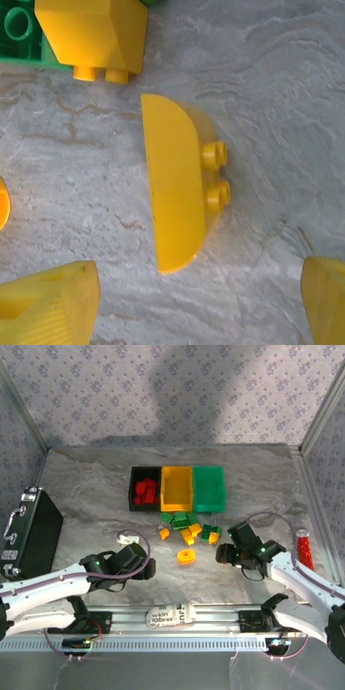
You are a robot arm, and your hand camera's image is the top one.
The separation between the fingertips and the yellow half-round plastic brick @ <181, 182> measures 3.1 cm.
